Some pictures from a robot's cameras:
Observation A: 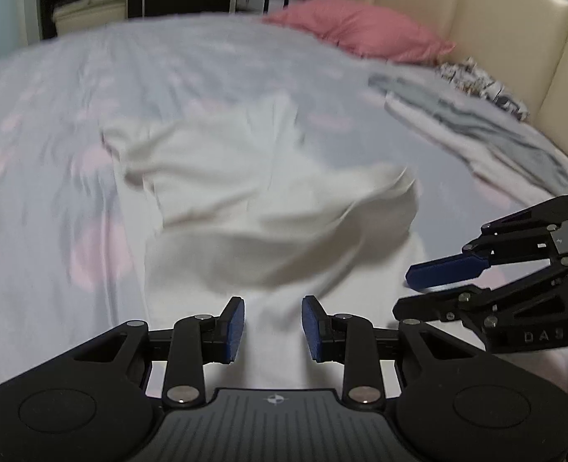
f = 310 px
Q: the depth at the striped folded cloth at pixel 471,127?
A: 478 mm.
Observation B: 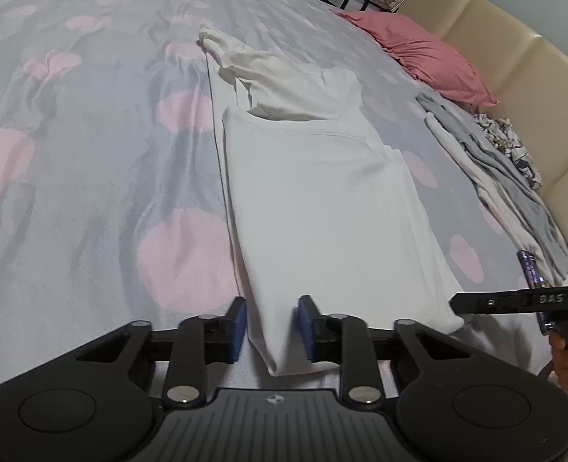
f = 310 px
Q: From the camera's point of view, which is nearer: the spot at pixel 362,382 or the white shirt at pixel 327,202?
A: The spot at pixel 362,382.
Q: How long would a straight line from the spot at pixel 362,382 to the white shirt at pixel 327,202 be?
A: 191 mm.
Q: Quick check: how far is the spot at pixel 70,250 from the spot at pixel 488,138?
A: 1214 mm.
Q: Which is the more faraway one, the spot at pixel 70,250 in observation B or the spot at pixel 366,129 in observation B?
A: The spot at pixel 366,129 in observation B.
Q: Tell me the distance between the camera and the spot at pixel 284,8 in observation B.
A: 787 mm.
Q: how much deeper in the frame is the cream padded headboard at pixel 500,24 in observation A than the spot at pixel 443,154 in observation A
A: 282 mm.
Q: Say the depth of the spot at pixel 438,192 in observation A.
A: 366 mm.
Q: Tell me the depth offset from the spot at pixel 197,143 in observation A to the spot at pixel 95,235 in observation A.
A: -68 mm.
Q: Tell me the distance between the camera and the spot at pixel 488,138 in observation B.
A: 917 mm.
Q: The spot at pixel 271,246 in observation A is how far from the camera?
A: 199 mm.
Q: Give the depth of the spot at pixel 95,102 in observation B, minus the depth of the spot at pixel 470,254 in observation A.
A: 47 mm.
